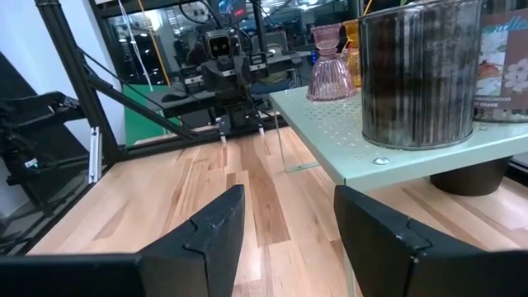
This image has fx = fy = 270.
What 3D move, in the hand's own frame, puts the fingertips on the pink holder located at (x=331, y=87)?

right by 0.072 m, up by 0.009 m and forward by 0.266 m

